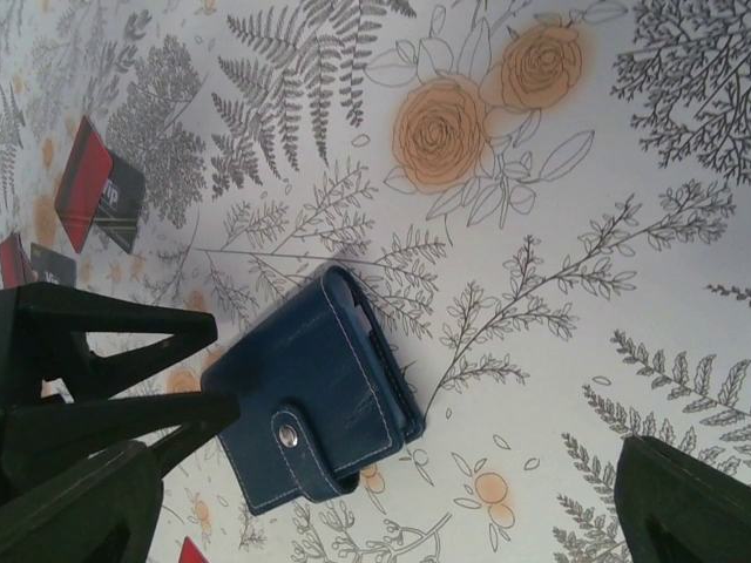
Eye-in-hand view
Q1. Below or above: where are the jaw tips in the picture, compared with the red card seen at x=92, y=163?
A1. Below

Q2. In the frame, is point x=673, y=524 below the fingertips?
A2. Yes

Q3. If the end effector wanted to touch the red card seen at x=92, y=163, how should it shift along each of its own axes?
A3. Left 20.9 centimetres, up 0.0 centimetres, forward 26.9 centimetres

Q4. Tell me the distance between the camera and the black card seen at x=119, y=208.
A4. 32.7 centimetres

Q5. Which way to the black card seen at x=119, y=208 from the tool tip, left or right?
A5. Left

